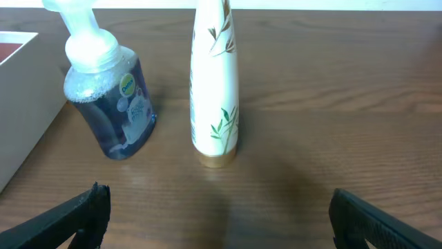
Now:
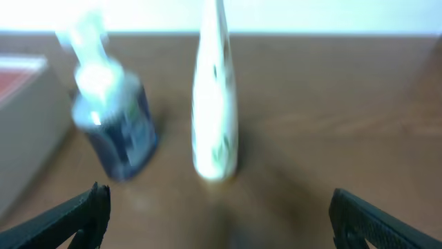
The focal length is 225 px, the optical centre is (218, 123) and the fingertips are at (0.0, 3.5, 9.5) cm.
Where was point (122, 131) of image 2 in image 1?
[117, 107]
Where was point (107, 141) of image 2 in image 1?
[102, 117]
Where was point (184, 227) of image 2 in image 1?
[182, 205]
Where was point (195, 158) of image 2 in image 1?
[194, 134]
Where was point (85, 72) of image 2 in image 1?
[75, 41]
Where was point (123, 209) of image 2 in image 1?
[120, 187]
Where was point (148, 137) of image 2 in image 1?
[145, 115]
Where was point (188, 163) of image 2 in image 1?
[187, 142]
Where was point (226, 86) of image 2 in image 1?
[227, 54]
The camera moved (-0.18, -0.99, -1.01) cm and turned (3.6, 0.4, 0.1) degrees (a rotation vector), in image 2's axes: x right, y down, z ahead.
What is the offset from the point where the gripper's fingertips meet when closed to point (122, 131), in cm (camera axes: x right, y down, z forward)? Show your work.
Match in image 1: (117, 107)
Lens distortion: small
With the camera's turn undone = (117, 107) rotated by (-3.6, -0.4, -0.1) degrees = (115, 121)
Disparity in y = 121 - 131 = -10 px
Pixels from centre = 121 - 123 = -2 px
Depth = (focal length × move down - pixels from centre × move ahead) / disparity = (225 × (-0.99) - (-2) × (-1.01)) / (-10) = (-222.75 - 2.02) / (-10) = -224.77 / (-10) = 22.5 cm
Right of the camera = (x - centre x) × depth / focal length = (122 - 218) × 22.5 / 225 = -9.6 cm
Down from the camera = (y - centre y) × depth / focal length = (131 - 123) × 22.5 / 225 = 0.8 cm
From the fingertips = (right, down, depth) - fingertips = (-9.6, 0.8, 22.5) - (0.0, 3.5, 9.5) = (-9.6, -2.7, 13.0) cm
Would the fingertips close on that exact spot? no
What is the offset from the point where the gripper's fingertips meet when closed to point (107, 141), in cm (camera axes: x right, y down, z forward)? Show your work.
Match in image 1: (102, 117)
Lens distortion: small
With the camera's turn undone = (102, 117) rotated by (-3.6, -0.4, -0.1) degrees = (100, 131)
Disparity in y = 131 - 141 = -10 px
Pixels from centre = 131 - 123 = 8 px
Depth = (focal length × move down - pixels from centre × move ahead) / disparity = (225 × (-0.99) - 8 × (-1.01)) / (-10) = (-222.75 - (-8.08)) / (-10) = -214.67 / (-10) = 21.5 cm
Right of the camera = (x - centre x) × depth / focal length = (107 - 218) × 21.5 / 225 = -10.6 cm
Down from the camera = (y - centre y) × depth / focal length = (141 - 123) × 21.5 / 225 = 1.7 cm
From the fingertips = (right, down, depth) - fingertips = (-10.6, 1.7, 21.5) - (0.0, 3.5, 9.5) = (-10.6, -1.8, 12.0) cm
Would the fingertips close on that exact spot? no
